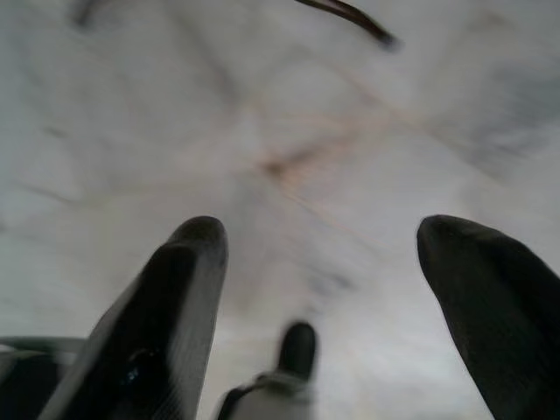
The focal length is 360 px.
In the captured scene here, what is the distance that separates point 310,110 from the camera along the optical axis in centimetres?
74.0

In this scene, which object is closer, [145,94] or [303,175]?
[303,175]

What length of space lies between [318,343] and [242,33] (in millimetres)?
680

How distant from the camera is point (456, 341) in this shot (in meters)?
0.085

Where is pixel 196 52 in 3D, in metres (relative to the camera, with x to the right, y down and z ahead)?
(-0.191, -0.357, 0.807)

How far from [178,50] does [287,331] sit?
0.662 meters

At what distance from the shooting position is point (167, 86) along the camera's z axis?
0.808 metres

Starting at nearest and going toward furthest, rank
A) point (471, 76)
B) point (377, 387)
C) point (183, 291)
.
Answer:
point (183, 291) < point (377, 387) < point (471, 76)

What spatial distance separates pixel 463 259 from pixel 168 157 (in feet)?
2.561

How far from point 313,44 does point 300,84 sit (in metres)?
0.097

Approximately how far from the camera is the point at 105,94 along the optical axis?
32.35 inches

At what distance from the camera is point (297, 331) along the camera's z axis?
0.639 metres

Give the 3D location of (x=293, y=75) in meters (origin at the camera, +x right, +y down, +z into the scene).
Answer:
(0.030, -0.289, 0.767)

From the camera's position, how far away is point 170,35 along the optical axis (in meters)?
0.818

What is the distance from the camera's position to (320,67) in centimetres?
75.9

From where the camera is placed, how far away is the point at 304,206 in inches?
26.74

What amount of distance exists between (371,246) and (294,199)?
168 mm

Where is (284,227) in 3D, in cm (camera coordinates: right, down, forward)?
(1.0, 3.7, 68.0)

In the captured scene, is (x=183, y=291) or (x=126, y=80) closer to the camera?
(x=183, y=291)

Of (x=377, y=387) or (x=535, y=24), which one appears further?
(x=535, y=24)

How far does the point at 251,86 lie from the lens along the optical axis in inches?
30.72

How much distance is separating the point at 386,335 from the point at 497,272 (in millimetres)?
626

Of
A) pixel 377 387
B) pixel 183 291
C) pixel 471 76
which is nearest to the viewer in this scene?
pixel 183 291
